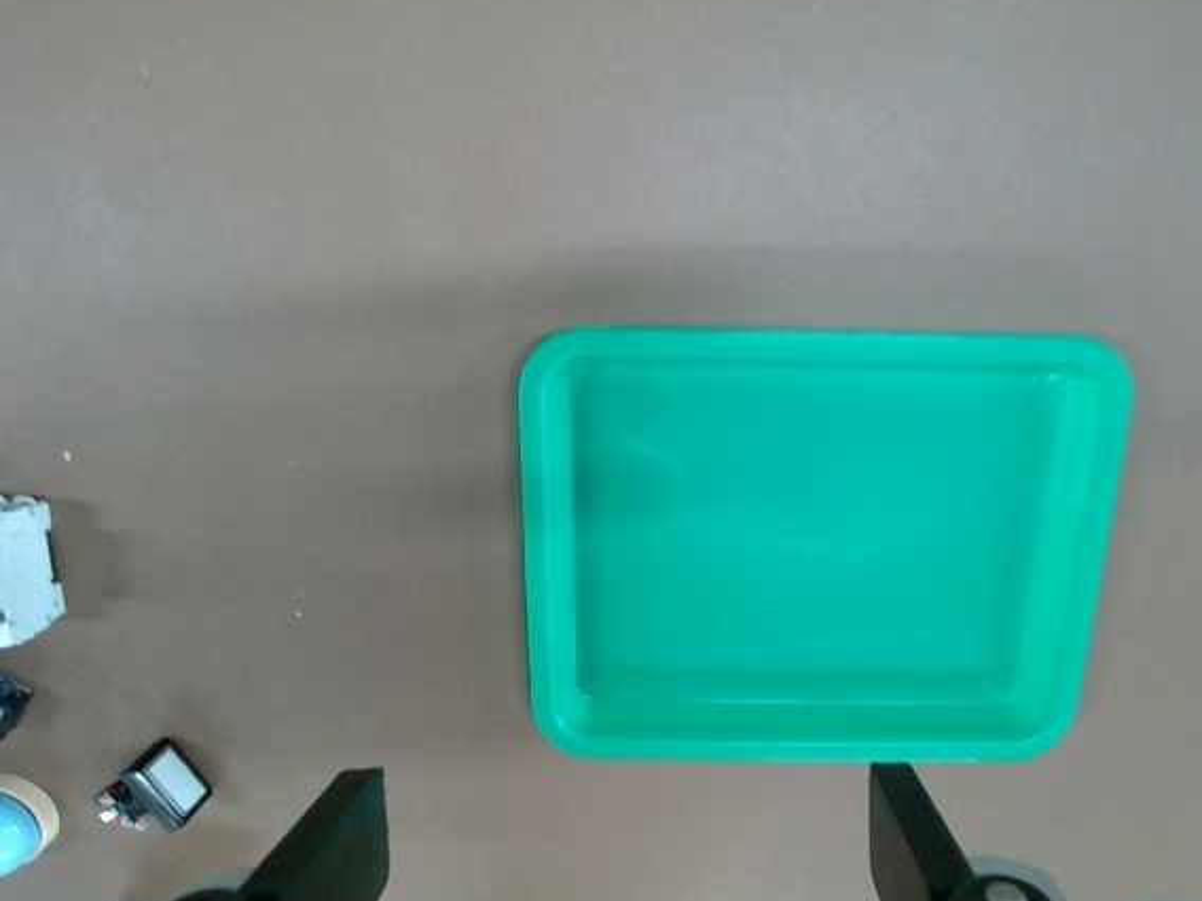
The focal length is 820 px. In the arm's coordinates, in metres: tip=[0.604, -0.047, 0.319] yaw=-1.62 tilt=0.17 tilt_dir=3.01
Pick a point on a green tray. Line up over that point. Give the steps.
Green tray: at (815, 546)
Where the gripper would land: (665, 430)
Error right in the image: about 0.089 m
Error up in the image: about -0.073 m
Image right, in the arm's axes = (cos(yaw), sin(yaw)) = (cos(-1.62), sin(-1.62)) = (-0.049, -0.999)
Image up, in the arm's axes = (-sin(yaw), cos(yaw)) = (0.999, -0.049)
Move = error right * image right + error up * image up = 0.089 * (-0.049, -0.999) + (-0.073) * (0.999, -0.049) = (-0.077, -0.085) m
Target = tip + move = (0.604, -0.047) + (-0.077, -0.085) = (0.527, -0.132) m
Distance to move = sqrt((-0.077)^2 + (-0.085)^2) = 0.115 m
Lined up already (within 0.02 m)? 0.115 >= 0.02, so no
